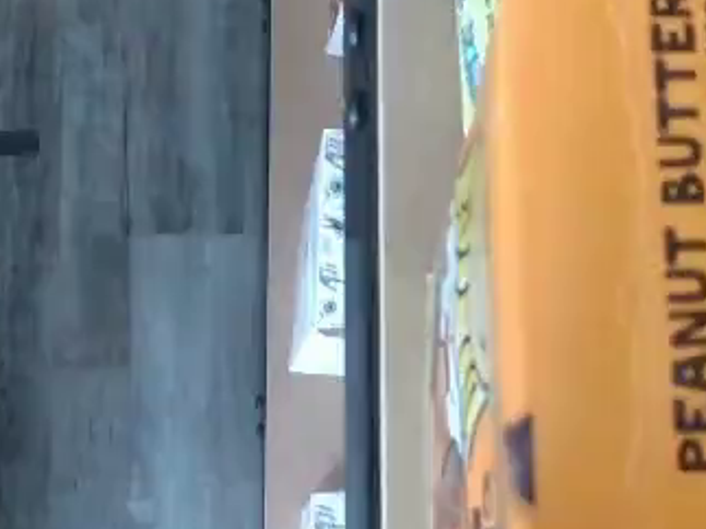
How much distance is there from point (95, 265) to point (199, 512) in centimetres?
20.1

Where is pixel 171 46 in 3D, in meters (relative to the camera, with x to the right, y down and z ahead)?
(-0.144, -0.173, 1.056)

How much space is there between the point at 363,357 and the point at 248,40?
80.4 centimetres

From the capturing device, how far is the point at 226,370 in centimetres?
99.8

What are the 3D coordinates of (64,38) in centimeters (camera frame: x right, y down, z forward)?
(-22.6, -17.8, 104.8)

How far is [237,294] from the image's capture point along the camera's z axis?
1.01 m

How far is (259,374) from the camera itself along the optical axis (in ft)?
3.28

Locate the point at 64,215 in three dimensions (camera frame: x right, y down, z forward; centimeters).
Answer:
(-21.8, -3.8, 101.4)

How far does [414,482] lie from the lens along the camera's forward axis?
10.48 inches

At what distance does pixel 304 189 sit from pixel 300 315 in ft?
0.43

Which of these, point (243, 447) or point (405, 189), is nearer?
point (405, 189)

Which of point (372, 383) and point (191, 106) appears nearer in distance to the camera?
point (372, 383)

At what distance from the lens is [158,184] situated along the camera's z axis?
102.8 centimetres

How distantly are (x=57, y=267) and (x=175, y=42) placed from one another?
0.20 m

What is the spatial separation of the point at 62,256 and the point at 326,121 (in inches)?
8.87

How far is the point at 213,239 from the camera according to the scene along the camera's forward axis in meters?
1.02

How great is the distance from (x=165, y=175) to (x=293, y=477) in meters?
0.27

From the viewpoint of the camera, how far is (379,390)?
0.910 ft

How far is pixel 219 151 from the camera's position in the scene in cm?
103.9

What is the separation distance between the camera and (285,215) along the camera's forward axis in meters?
0.96
